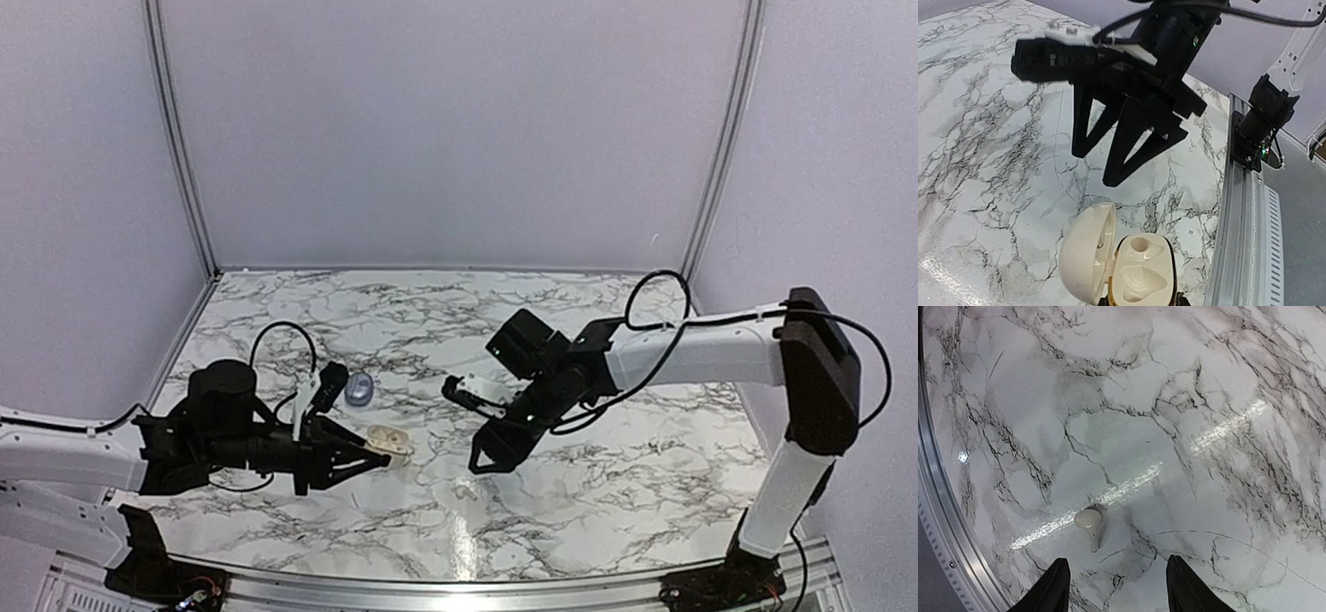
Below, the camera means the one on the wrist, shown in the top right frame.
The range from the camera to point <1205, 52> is 66.3 cm.
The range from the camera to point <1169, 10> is 18.8 cm.
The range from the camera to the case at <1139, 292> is 7.5 cm.
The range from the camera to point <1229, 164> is 44.0 cm.
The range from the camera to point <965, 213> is 22.6 cm.
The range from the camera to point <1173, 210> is 31.8 cm.
